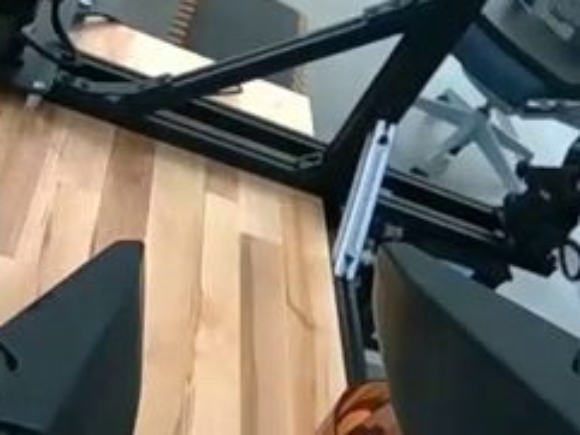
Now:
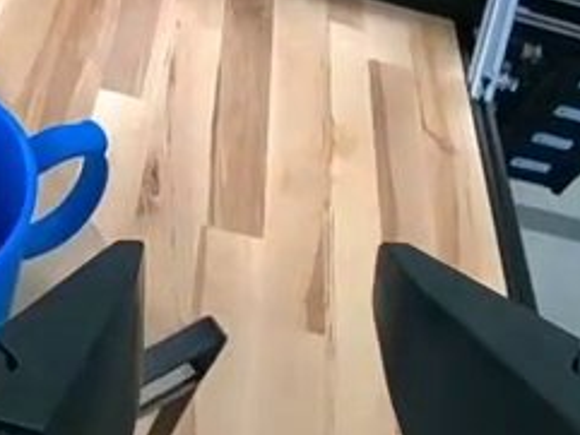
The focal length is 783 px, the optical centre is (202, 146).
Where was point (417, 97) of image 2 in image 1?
[284, 272]
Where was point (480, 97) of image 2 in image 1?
[342, 274]
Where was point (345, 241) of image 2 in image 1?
[204, 416]
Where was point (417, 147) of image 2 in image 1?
[280, 322]
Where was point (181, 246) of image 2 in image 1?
hidden
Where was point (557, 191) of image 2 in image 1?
hidden
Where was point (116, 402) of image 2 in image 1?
on the gripper
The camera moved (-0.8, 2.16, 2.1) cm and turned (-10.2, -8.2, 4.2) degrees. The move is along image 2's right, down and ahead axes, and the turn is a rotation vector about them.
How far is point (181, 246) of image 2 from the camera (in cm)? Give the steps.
Match in image 1: hidden, so can't triangulate
Depth by eye ≈ 50.8 cm
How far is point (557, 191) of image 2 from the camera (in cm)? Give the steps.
Match in image 1: hidden, so can't triangulate
Depth by eye ≈ 91.2 cm
